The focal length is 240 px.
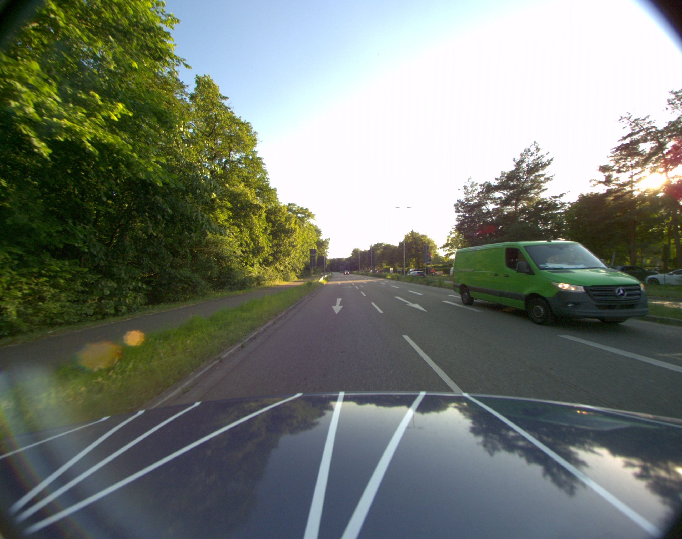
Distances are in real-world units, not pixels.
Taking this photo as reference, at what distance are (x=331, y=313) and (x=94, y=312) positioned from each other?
7.67 meters

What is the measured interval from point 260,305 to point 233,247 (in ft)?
24.2

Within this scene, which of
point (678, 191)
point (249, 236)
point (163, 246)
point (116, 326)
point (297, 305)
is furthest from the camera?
point (678, 191)

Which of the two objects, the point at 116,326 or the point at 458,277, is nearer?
the point at 116,326

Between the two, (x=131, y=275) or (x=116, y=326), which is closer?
(x=116, y=326)

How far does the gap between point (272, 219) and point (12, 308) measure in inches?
869

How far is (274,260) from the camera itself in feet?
91.4

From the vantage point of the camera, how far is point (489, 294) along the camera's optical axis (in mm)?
8102

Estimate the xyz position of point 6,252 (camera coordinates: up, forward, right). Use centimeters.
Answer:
(45, 545, -764)

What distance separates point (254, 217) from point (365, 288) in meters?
11.1

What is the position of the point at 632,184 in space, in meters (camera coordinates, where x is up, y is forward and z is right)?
(10.86, 29.64, 35.97)

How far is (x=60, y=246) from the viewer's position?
594cm

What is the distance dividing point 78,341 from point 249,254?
1376cm

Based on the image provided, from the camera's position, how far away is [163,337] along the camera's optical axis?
5.70 m

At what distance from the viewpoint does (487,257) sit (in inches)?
327

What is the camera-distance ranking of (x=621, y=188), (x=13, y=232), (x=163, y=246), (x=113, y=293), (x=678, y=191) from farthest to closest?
(x=621, y=188) > (x=678, y=191) > (x=163, y=246) > (x=113, y=293) > (x=13, y=232)

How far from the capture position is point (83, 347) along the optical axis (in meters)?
5.12

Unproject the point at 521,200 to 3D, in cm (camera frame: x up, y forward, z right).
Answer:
(795, 2658, 1992)

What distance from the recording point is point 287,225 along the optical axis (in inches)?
1080

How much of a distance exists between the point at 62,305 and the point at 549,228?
3297 cm

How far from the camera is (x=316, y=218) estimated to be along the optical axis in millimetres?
57967

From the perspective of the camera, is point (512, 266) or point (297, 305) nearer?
point (512, 266)

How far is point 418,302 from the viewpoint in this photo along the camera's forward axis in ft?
38.8
